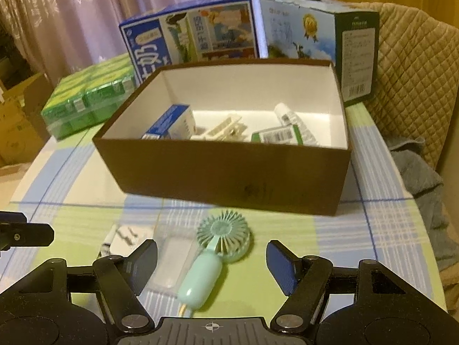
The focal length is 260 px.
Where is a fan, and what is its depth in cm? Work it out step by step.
Position in the image: (212, 255)
Endpoints: (177, 293), (242, 215)
Size in pixels = √((242 − 177)² + (293 − 215)²) = 102 px
True size ≈ 12.0 cm
Distance = focal length × true size ÷ size in pixels = 260 × 12.0 ÷ 102 = 30.6 cm
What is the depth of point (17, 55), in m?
1.423
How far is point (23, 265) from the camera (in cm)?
35.8
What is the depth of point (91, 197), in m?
0.444
